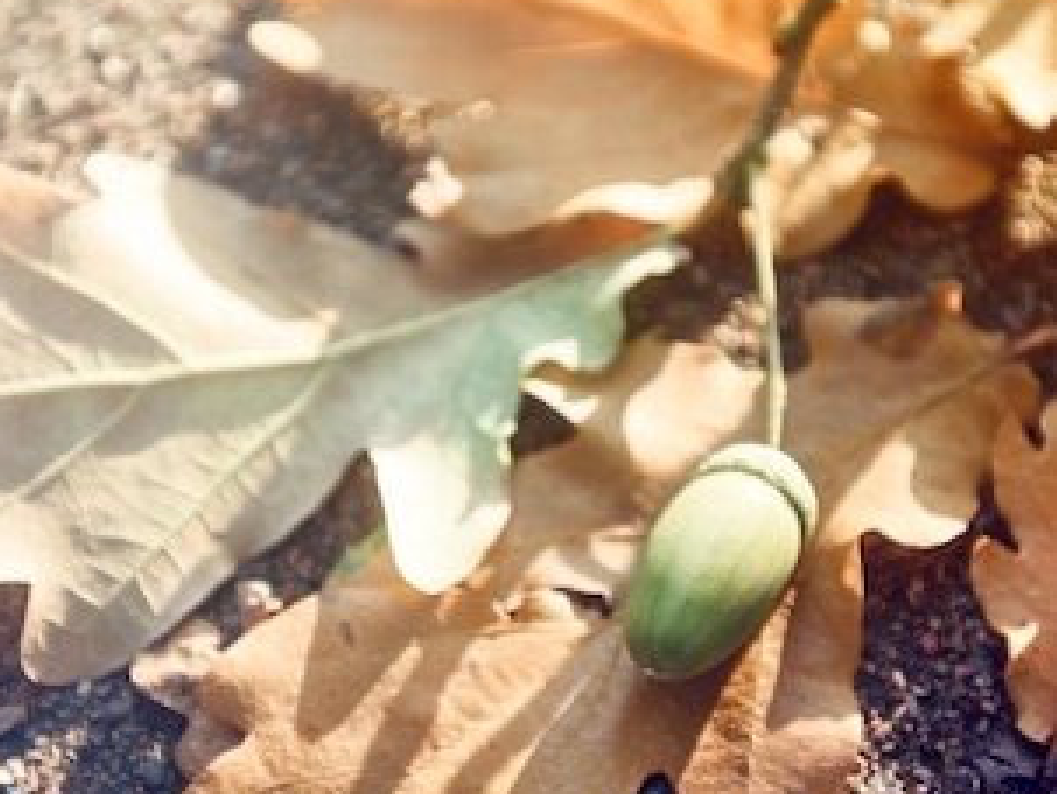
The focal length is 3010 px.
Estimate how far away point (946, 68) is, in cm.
31.9
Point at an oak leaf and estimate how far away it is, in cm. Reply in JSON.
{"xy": [124, 397], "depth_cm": 31.1}
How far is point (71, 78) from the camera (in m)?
0.34
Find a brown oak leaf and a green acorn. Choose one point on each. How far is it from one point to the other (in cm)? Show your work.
Brown oak leaf: pixel (551, 666), depth ≈ 29.9 cm
Green acorn: pixel (719, 561), depth ≈ 29.0 cm
Gap across the image ≈ 1.9 cm
Depth gap = 29.9 - 29.0 = 0.9 cm
Total distance = √(gap across the image² + depth gap²) = √(1.9² + 0.9²) = 2.1 cm
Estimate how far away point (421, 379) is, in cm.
31.4
